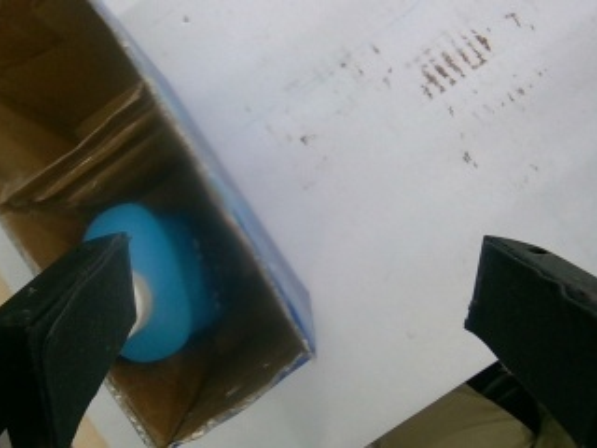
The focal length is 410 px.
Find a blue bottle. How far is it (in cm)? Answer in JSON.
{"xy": [174, 292], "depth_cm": 20.1}
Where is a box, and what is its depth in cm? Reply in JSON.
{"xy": [58, 139], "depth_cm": 32.5}
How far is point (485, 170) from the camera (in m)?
0.35
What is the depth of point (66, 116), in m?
0.34
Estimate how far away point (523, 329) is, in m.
0.08
